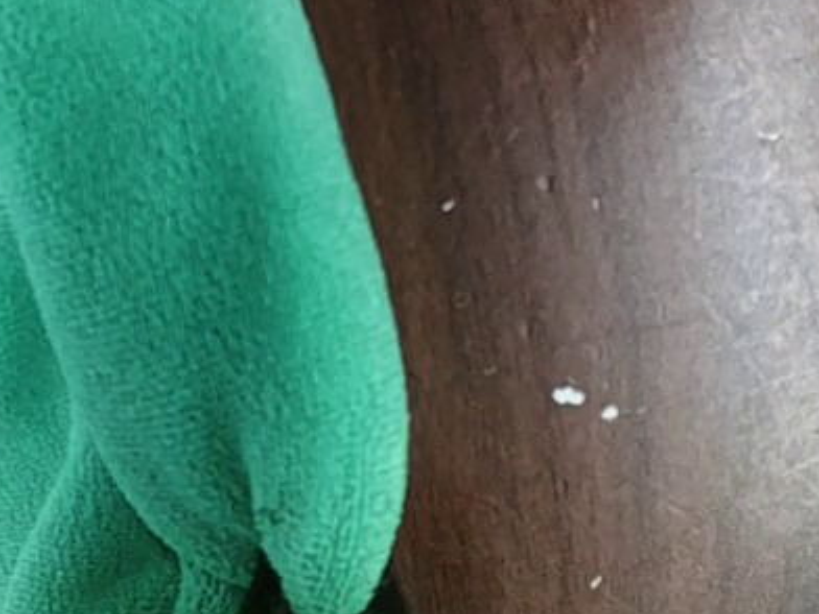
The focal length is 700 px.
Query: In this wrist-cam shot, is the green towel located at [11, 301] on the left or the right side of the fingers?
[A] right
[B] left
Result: B
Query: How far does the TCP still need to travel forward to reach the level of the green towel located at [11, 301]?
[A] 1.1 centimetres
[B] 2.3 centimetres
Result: B
